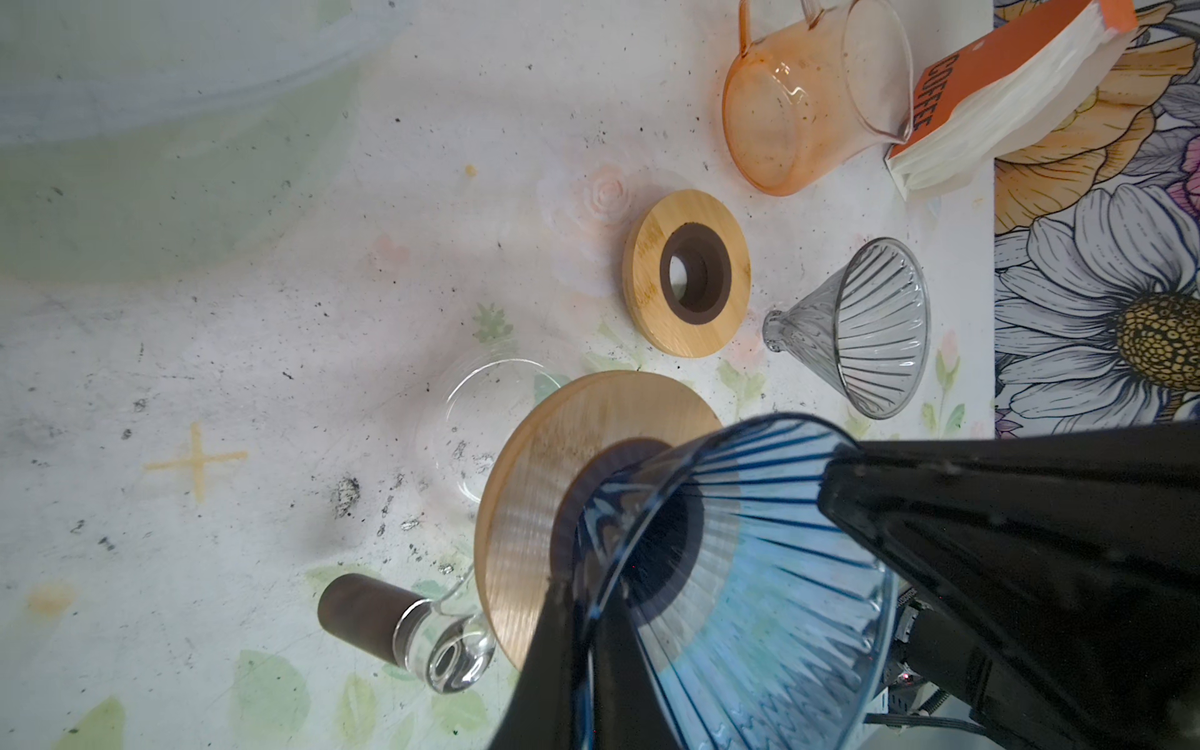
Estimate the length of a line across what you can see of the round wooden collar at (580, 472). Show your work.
Actual span ≈ 8.7 cm
Opposite edges: (480, 594), (662, 375)
Span in the image = √((662 - 480)² + (594 - 375)²) = 285 px
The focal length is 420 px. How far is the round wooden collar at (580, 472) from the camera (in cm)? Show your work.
Distance = focal length × actual span / span in the image = 420 × 8.7 / 285 = 12.8 cm
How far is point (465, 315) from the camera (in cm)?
23.1
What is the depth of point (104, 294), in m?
0.166
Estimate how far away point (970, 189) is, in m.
0.494
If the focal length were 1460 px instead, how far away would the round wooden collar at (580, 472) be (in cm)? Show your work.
Distance = focal length × actual span / span in the image = 1460 × 8.7 / 285 = 44.6 cm
